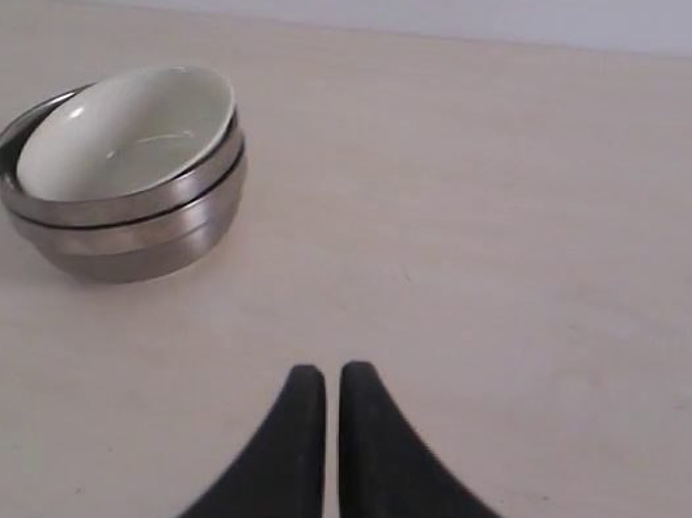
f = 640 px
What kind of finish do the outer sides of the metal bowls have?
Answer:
Smooth and shiny
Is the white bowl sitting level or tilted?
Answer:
Tilted
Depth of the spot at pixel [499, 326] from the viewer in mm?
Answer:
I'd estimate 354 mm.
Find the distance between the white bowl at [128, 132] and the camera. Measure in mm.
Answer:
About 420 mm.
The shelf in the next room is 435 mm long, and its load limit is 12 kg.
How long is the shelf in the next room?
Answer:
The shelf in the next room is 435 mm long.
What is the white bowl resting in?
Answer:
The white bowl is resting in the top metal bowl.
